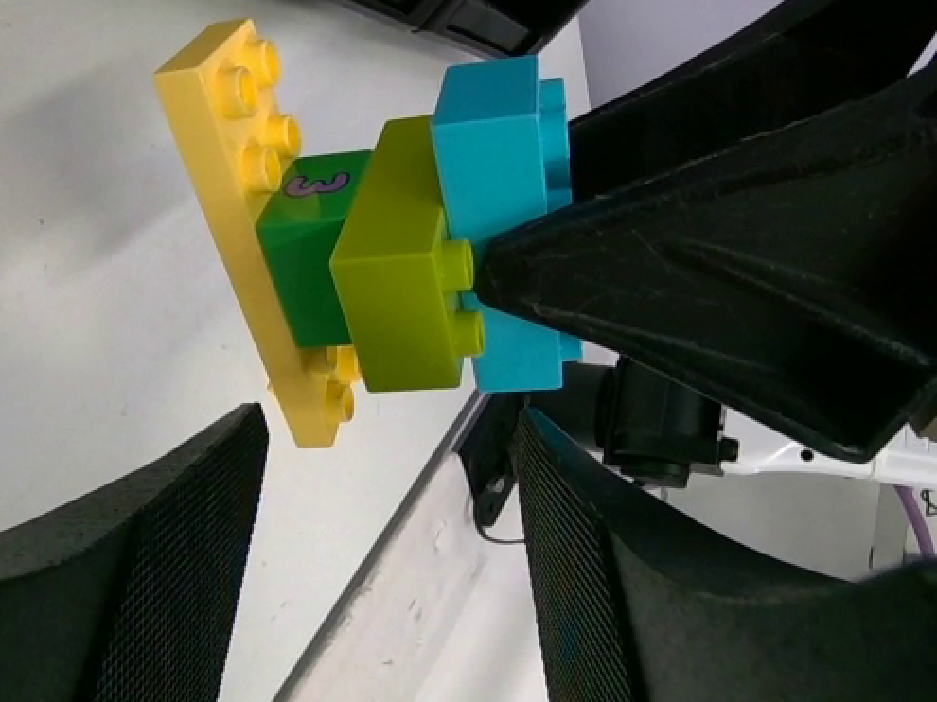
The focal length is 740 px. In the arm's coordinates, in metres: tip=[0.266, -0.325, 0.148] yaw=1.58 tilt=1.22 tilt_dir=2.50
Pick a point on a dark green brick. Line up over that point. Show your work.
Dark green brick: at (307, 269)
Where the gripper would land: (309, 411)
Gap right in the picture ≈ -0.013 m
Gap up in the picture ≈ 0.029 m
Picture right, in the arm's axes = (cos(yaw), sin(yaw)) = (cos(1.58), sin(1.58)) = (-0.009, 1.000)
Picture up, in the arm's axes = (-sin(yaw), cos(yaw)) = (-1.000, -0.009)
Move = gap right · picture right + gap up · picture up = -0.013 · (-0.009, 1.000) + 0.029 · (-1.000, -0.009) = (-0.029, -0.013) m
Target = tip + move = (0.266, -0.325) + (-0.029, -0.013) = (0.237, -0.338) m
Distance to move = √((-0.029)² + (-0.013)²) = 0.032 m
Already lined up (within 0.02 m)? 0.032 ≥ 0.02, so no
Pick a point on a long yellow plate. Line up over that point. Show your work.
Long yellow plate: at (252, 195)
Where the gripper would land: (309, 411)
Gap right in the picture ≈ -0.020 m
Gap up in the picture ≈ 0.043 m
Picture right, in the arm's axes = (cos(yaw), sin(yaw)) = (cos(1.58), sin(1.58)) = (-0.009, 1.000)
Picture up, in the arm's axes = (-sin(yaw), cos(yaw)) = (-1.000, -0.009)
Move = gap right · picture right + gap up · picture up = -0.020 · (-0.009, 1.000) + 0.043 · (-1.000, -0.009) = (-0.043, -0.020) m
Target = tip + move = (0.266, -0.325) + (-0.043, -0.020) = (0.223, -0.345) m
Distance to move = √((-0.043)² + (-0.020)²) = 0.047 m
Already lined up (within 0.02 m)? 0.047 ≥ 0.02, so no
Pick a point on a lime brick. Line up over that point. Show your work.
Lime brick: at (409, 262)
Where the gripper would land: (309, 411)
Gap right in the picture ≈ -0.019 m (measured parallel to the ground, though from here the point appears right of the landing spot)
Gap up in the picture ≈ 0.030 m
Picture right, in the arm's axes = (cos(yaw), sin(yaw)) = (cos(1.58), sin(1.58)) = (-0.009, 1.000)
Picture up, in the arm's axes = (-sin(yaw), cos(yaw)) = (-1.000, -0.009)
Move = gap right · picture right + gap up · picture up = -0.019 · (-0.009, 1.000) + 0.030 · (-1.000, -0.009) = (-0.030, -0.019) m
Target = tip + move = (0.266, -0.325) + (-0.030, -0.019) = (0.236, -0.344) m
Distance to move = √((-0.030)² + (-0.019)²) = 0.036 m
Already lined up (within 0.02 m)? 0.036 ≥ 0.02, so no
